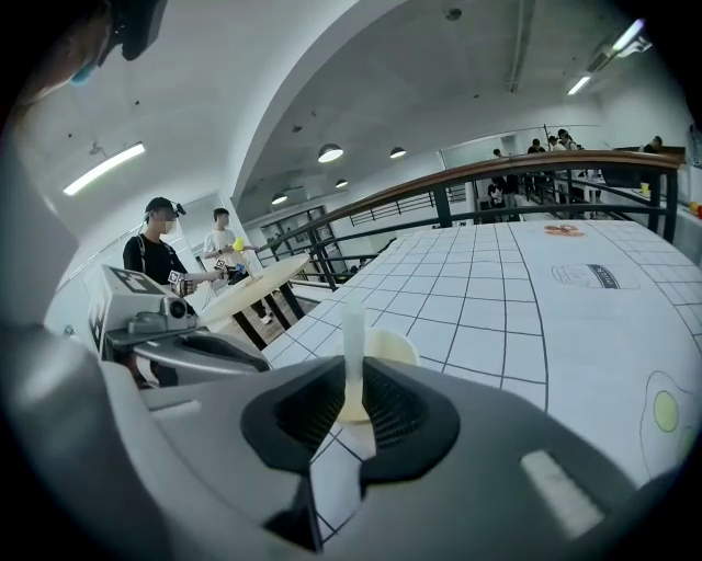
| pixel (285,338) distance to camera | 335 millimetres |
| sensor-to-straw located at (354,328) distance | 97 millimetres |
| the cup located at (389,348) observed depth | 122 millimetres |
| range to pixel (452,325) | 214 millimetres |
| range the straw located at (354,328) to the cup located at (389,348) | 46 millimetres |
